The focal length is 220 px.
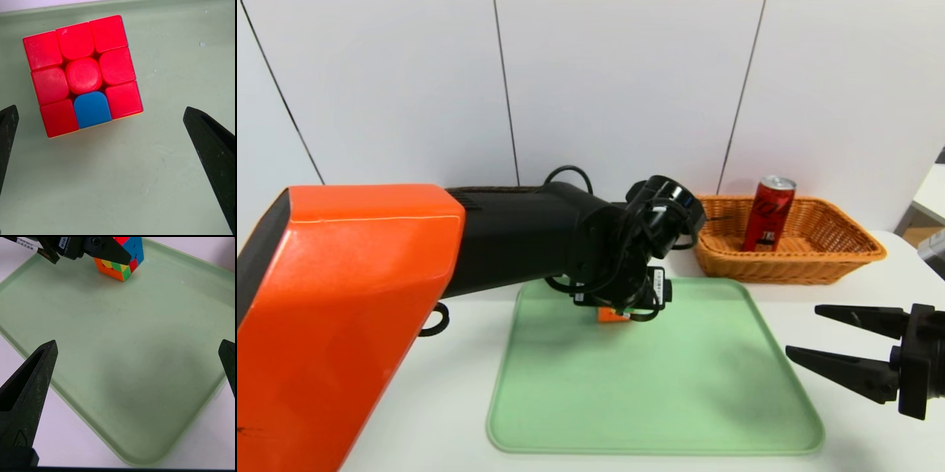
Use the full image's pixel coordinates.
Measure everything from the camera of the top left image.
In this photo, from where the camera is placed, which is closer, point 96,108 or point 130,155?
point 96,108

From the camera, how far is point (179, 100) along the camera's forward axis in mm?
193

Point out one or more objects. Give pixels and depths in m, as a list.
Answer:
- puzzle cube (84,75): 0.119 m

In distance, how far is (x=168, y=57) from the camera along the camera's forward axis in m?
0.190

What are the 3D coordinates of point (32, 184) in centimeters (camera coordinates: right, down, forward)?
(-6.7, 5.3, 16.8)

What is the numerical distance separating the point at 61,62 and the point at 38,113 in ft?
0.218

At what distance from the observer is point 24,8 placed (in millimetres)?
167

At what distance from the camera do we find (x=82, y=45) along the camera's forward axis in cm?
11.9

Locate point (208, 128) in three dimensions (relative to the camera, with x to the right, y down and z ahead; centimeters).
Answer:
(4.0, 0.5, 10.6)

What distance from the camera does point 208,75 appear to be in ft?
0.649

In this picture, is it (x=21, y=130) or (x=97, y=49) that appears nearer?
(x=97, y=49)

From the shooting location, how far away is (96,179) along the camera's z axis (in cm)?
17.9

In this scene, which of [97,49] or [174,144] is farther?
[174,144]

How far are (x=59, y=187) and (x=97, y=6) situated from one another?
14.6cm

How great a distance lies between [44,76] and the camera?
0.115 m

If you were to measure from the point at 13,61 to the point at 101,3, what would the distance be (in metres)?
0.081

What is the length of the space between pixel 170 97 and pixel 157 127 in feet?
0.087

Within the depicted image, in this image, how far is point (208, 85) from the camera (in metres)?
0.198
